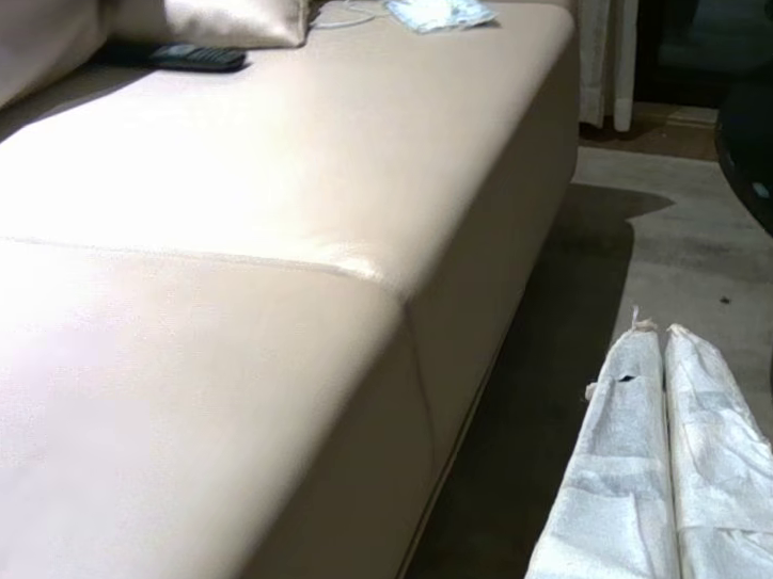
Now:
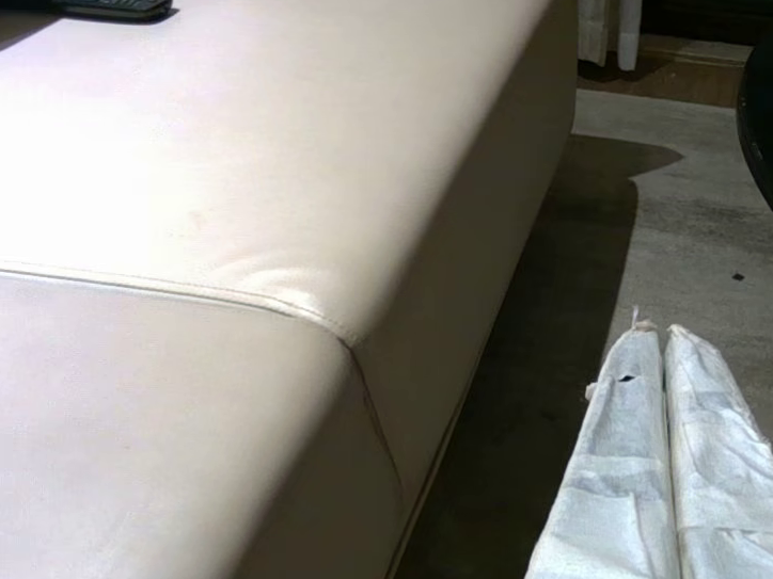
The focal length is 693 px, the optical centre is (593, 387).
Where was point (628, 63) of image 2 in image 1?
[623, 125]
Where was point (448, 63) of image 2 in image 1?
[476, 100]
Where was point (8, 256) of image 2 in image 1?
[131, 233]
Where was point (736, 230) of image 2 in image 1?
[722, 262]
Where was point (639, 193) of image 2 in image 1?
[634, 232]
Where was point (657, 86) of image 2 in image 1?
[649, 145]
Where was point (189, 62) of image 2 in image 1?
[263, 99]
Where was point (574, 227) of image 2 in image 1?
[577, 260]
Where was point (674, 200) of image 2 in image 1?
[666, 238]
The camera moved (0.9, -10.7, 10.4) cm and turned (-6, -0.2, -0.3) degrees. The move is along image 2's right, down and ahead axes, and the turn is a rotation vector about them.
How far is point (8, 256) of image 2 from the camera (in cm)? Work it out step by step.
In image 1: (131, 233)
Lens distortion: small
Corrected for the turn = (131, 233) rotated by (6, 0.2, 0.3) degrees = (122, 153)
Shift in x = 122 - 8 = 114 px
Pixels from centre = 122 - 593 = -471 px
Depth = (focal length * move right - pixels from centre * move ahead) / shift = (693 * 0.9 - (-471) * 10.4) / 114 = (623.7 - (-4898.4)) / 114 = 5522.1 / 114 = 48.4 cm
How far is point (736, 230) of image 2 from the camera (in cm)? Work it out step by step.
In image 1: (722, 262)
Lens distortion: small
Corrected for the turn = (722, 262) rotated by (6, 0.2, 0.3) degrees = (729, 186)
Shift in y = 186 - 230 = -44 px
Pixels from centre = 186 - 387 = -201 px
Depth = (focal length * move down - pixels from centre * move ahead) / shift = (693 * (-10.7) - (-201) * 10.4) / (-44) = (-7415.1 - (-2090.4)) / (-44) = -5324.7 / (-44) = 121.0 cm
